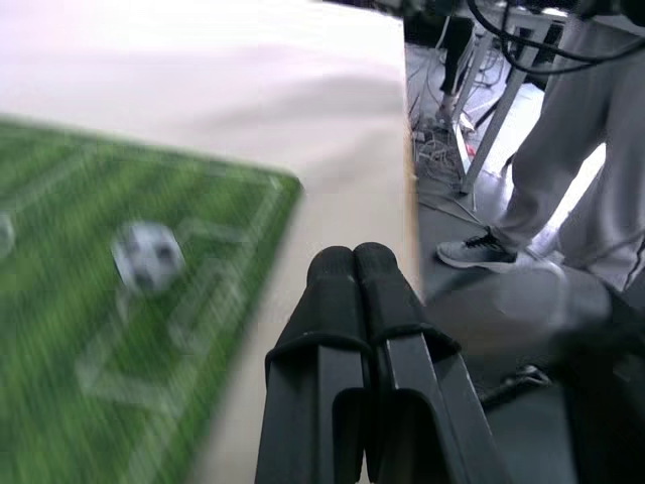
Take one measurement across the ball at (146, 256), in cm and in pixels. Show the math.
Actual span ≈ 2.3 cm
Edge pixels: (117, 268), (177, 244)
Span in pixels = √((177 − 117)² + (268 − 244)²) = 65 px
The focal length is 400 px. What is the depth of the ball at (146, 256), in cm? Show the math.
Distance = focal length × actual span ÷ span in pixels = 400 × 2.3 ÷ 65 = 14.2 cm
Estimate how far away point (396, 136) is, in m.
0.27
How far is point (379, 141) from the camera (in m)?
0.26
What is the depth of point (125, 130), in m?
0.23
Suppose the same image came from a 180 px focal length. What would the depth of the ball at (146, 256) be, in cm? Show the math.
Distance = focal length × actual span ÷ span in pixels = 180 × 2.3 ÷ 65 = 6.4 cm
